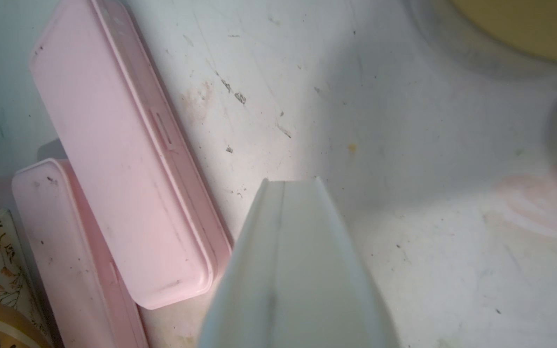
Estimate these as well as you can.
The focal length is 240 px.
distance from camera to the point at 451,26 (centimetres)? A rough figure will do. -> 10cm
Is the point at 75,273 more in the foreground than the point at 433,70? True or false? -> False
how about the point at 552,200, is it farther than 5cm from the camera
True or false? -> True
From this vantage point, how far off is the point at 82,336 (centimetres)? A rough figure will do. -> 23cm
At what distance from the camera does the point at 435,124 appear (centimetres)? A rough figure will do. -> 11cm
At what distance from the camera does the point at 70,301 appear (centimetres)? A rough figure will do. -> 23cm
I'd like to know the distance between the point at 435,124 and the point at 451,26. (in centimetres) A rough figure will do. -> 4cm
